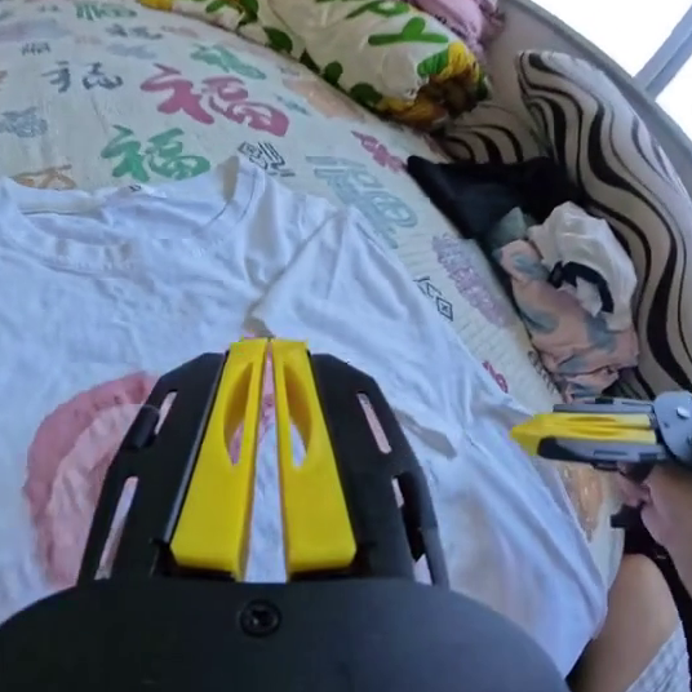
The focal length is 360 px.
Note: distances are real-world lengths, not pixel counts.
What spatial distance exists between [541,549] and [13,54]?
0.95 m

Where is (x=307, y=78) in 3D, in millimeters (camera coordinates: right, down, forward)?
(-61, -628, 717)

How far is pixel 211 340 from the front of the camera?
0.786 feet

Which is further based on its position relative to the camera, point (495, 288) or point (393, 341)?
point (495, 288)

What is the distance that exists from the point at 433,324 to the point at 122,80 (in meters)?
0.52

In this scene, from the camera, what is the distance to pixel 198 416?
0.276 ft

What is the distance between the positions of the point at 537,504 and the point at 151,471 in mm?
416

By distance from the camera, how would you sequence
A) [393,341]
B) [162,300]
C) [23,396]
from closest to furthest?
[23,396], [162,300], [393,341]

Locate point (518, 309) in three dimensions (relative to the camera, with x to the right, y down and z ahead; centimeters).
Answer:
(29.5, -5.9, 59.1)

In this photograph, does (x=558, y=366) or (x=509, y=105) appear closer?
(x=558, y=366)

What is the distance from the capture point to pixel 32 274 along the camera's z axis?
18.4cm

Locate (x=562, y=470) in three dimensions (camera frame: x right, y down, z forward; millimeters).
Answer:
(289, 160, 427)

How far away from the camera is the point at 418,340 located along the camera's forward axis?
1.226 ft

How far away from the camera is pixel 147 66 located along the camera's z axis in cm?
40.2

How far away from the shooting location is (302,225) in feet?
1.19

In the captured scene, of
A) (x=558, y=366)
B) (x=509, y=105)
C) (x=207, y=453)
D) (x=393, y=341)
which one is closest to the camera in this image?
(x=207, y=453)

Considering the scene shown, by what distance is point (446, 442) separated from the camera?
321 mm

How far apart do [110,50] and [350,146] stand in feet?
1.46

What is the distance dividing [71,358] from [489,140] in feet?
3.40

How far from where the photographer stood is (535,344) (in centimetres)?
55.5

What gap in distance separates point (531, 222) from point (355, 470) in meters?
0.71

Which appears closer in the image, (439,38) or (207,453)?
(207,453)

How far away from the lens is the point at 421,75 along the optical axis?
2.298ft
